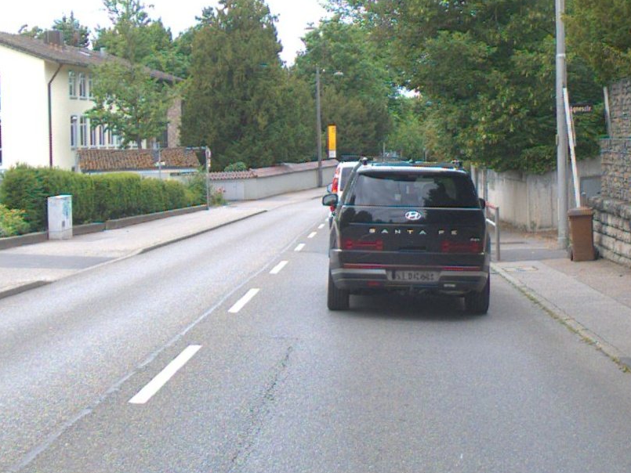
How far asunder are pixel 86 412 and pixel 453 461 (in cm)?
260

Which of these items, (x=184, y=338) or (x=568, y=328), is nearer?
(x=184, y=338)

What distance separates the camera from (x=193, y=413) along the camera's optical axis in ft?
27.4

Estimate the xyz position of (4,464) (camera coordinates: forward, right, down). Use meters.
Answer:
(6.82, -1.64, 1.14)

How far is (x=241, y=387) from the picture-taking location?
9.34 metres

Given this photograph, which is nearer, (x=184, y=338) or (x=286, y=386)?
(x=286, y=386)

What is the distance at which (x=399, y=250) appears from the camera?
45.2 feet

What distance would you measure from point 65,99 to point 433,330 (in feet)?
221

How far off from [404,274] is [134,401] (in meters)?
5.60

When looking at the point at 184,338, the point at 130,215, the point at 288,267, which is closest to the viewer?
the point at 184,338

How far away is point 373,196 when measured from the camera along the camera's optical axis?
45.3ft

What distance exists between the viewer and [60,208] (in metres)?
32.5

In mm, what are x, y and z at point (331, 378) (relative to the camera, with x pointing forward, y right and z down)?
(9885, 131, 1047)

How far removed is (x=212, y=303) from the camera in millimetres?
15498

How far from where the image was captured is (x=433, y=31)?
113 feet

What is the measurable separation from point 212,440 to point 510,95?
2564cm

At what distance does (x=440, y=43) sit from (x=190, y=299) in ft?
55.7

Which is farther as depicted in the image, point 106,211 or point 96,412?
point 106,211

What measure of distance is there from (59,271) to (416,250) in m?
11.3

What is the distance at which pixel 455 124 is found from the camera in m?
33.7

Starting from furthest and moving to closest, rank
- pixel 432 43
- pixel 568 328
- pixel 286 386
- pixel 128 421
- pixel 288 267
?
pixel 432 43 > pixel 288 267 > pixel 568 328 > pixel 286 386 > pixel 128 421

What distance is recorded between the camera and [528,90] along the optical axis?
1262 inches

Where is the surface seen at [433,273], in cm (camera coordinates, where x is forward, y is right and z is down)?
(1381, 129, 38)
